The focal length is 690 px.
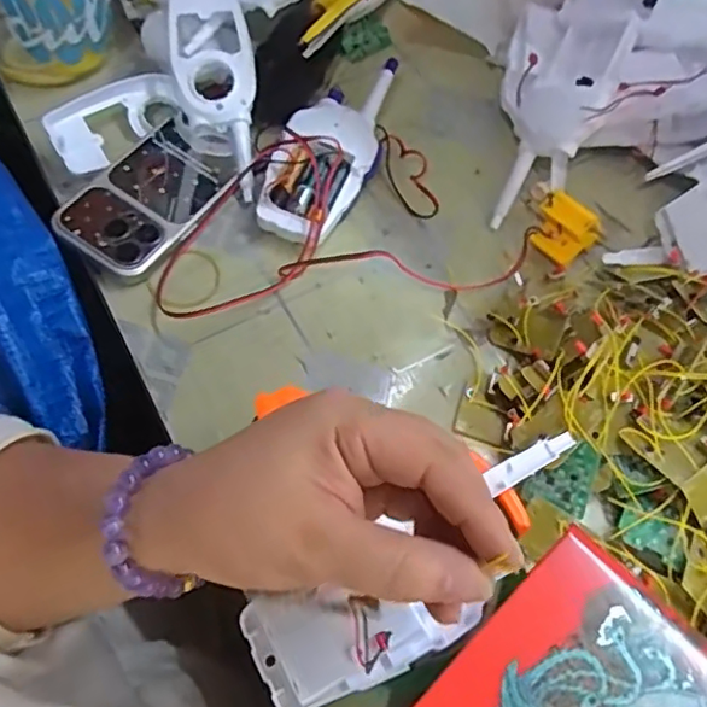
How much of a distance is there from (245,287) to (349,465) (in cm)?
25.7

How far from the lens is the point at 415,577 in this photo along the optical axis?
20.4 cm

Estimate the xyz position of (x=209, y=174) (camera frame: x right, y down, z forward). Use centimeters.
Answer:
(-10.2, -12.7, 48.5)

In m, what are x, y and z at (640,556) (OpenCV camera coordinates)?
(0.150, 0.106, 0.359)

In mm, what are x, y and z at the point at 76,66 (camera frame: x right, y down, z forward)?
(-219, -227, 543)

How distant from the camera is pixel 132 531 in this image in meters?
0.237

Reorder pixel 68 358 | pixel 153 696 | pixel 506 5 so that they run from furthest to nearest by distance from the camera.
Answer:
1. pixel 506 5
2. pixel 68 358
3. pixel 153 696

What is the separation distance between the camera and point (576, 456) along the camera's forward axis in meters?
0.373

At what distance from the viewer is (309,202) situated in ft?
1.530

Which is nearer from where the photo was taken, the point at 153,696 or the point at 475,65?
the point at 153,696

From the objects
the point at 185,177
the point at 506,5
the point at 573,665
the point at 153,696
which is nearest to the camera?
the point at 573,665

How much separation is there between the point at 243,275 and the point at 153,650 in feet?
0.783

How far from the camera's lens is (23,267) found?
1.411ft

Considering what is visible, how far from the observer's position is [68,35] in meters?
0.513

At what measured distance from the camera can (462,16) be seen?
0.589 m

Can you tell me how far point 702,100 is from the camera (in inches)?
17.99

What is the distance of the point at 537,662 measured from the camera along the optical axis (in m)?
0.260

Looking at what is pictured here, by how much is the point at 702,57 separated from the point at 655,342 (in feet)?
0.680

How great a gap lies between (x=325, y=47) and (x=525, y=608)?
44.6 cm

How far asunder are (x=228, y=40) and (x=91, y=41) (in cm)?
11.2

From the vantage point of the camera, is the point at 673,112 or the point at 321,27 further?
the point at 321,27

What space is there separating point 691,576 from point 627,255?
199mm

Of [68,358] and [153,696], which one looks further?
[68,358]
